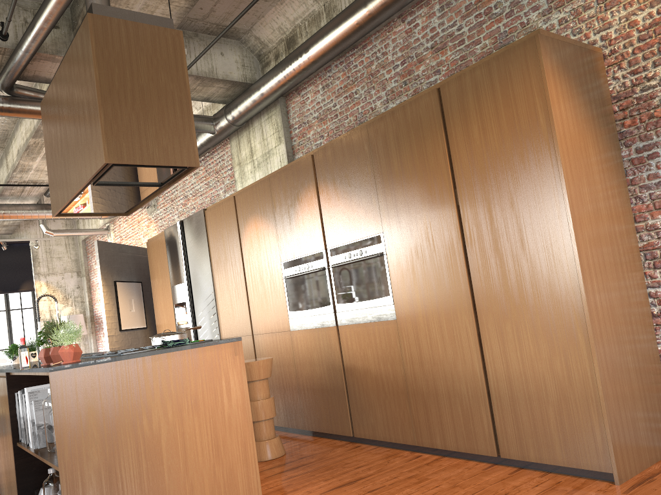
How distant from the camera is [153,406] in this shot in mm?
3600

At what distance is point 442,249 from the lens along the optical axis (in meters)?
4.64

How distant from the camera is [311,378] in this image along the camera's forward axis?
6241 millimetres

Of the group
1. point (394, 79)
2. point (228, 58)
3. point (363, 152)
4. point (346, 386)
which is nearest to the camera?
point (363, 152)

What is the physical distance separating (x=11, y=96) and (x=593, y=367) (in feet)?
22.9

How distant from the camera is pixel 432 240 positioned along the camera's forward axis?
4.71 meters

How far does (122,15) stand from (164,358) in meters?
2.38

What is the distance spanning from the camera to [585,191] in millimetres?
3907

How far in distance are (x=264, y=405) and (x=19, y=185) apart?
8189 millimetres

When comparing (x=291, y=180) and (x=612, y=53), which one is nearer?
(x=612, y=53)

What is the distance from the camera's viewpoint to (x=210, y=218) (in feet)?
26.1

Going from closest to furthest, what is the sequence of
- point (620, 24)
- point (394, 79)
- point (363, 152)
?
point (620, 24)
point (363, 152)
point (394, 79)

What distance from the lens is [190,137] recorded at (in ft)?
13.5

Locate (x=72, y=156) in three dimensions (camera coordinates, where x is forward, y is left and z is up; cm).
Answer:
(432, 195, 83)

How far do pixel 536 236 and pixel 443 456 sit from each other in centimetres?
207

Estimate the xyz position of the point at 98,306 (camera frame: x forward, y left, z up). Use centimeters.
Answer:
(1581, 641, -112)

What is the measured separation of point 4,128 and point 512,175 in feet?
30.2

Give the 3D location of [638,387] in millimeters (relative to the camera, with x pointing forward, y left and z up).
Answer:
(3933, -2114, -838)

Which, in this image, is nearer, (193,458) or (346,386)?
(193,458)

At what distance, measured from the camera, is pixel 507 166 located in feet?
13.5

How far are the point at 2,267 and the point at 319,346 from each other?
12786 millimetres

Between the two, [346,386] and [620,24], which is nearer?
[620,24]

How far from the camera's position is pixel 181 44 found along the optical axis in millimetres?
4166
